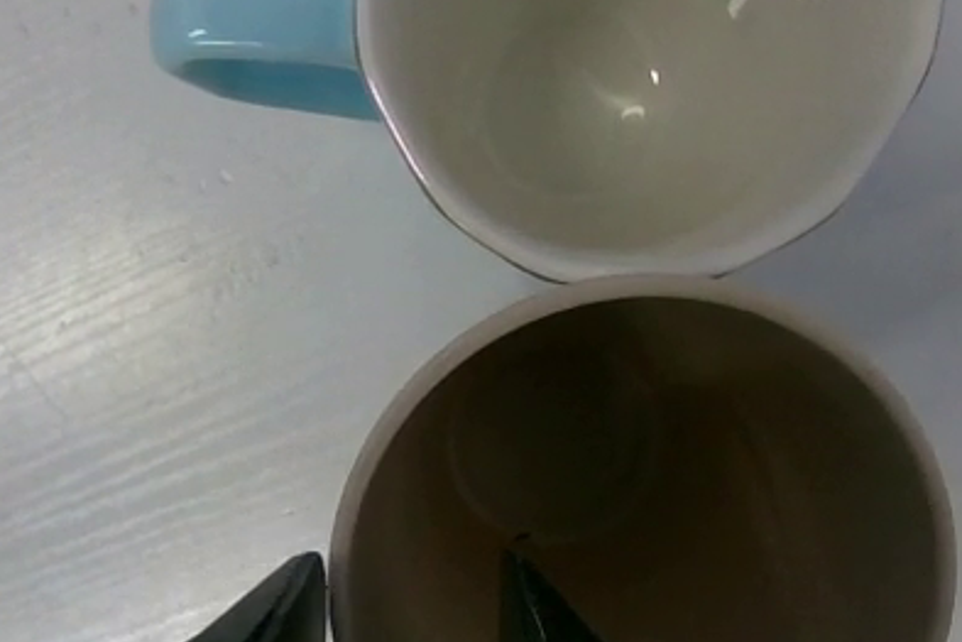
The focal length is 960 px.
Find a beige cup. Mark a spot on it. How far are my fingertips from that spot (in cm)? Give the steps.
Where the fingertips would meet: at (407, 582), depth ≈ 14.9 cm
Beige cup: at (720, 481), depth ≈ 21.0 cm
Ahead = object depth − fingertip depth = 21.0 − 14.9 = 6.1 cm
Right of the fingertips ≈ 6.6 cm
Down from the fingertips ≈ -1.4 cm
Total distance = √(ahead² + right² + down²) = √(6.1² + 6.6² + (-1.4)²) = 9.1 cm
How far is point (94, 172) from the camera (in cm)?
24.7
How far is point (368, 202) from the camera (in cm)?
24.8
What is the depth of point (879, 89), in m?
0.134
